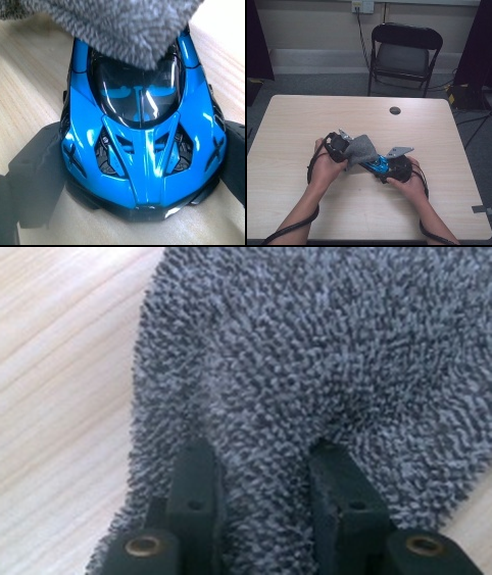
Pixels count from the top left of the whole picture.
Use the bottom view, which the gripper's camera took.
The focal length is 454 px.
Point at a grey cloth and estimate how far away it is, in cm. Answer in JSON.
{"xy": [355, 341], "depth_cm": 9.7}
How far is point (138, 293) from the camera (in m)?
0.190
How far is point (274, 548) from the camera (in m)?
0.090
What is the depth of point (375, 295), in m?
0.097
